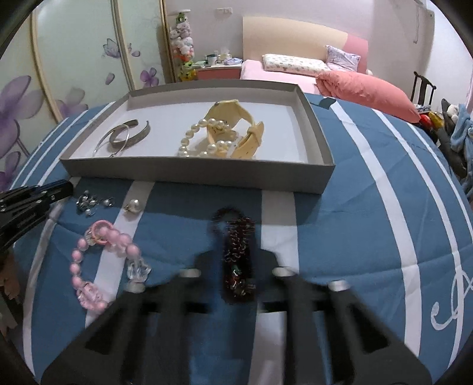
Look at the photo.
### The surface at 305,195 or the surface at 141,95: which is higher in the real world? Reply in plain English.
The surface at 141,95 is higher.

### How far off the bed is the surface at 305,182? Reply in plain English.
It's 1.6cm up.

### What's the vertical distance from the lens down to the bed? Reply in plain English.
It's 12.3cm up.

